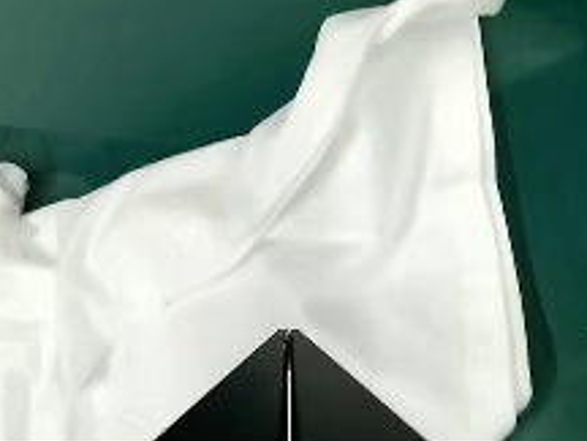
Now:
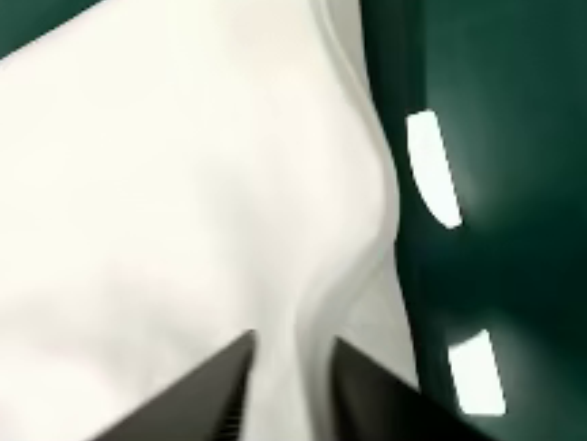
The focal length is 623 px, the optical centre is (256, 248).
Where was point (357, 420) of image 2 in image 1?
on the gripper
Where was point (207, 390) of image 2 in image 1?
on the gripper
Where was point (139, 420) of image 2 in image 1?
on the gripper
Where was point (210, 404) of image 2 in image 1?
on the gripper
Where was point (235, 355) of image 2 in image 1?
on the gripper
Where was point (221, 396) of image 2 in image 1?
on the gripper
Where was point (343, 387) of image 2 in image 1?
on the gripper
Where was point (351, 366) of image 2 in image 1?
on the gripper
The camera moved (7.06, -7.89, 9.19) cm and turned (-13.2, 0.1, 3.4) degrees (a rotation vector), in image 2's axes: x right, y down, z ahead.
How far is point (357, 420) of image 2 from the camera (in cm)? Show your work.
In image 1: it moves with the camera, so can't triangulate
Depth by eye ≈ 12.4 cm
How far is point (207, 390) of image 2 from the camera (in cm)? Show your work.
In image 1: it moves with the camera, so can't triangulate
Depth by eye ≈ 12.5 cm
